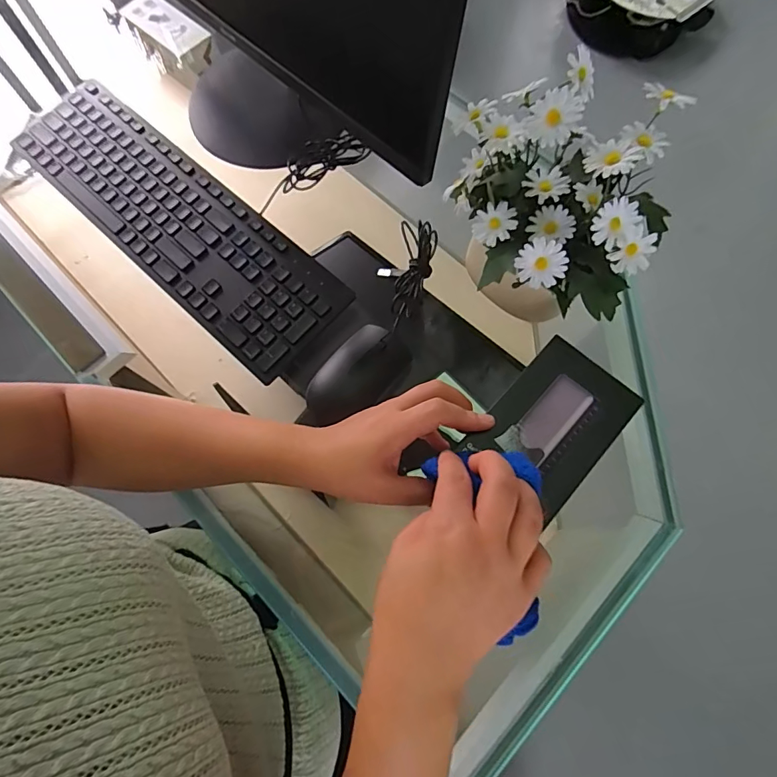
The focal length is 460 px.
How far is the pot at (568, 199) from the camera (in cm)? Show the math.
Edge pixels: (587, 48), (533, 292)
Real span ≈ 20.6 cm
Span in pixels = √((587 - 533)² + (292 - 48)²) = 250 px
Depth = focal length × real span / span in pixels = 460 × 20.6 / 250 = 37.9 cm
